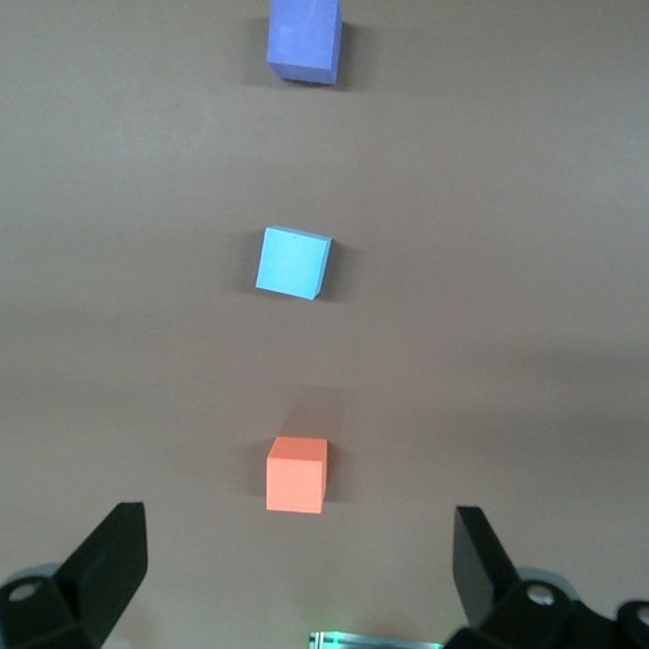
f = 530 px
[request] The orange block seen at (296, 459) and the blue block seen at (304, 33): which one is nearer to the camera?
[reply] blue block
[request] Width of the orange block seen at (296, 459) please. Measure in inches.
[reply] 2.6
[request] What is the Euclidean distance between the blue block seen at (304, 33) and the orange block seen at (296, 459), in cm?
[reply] 42.2
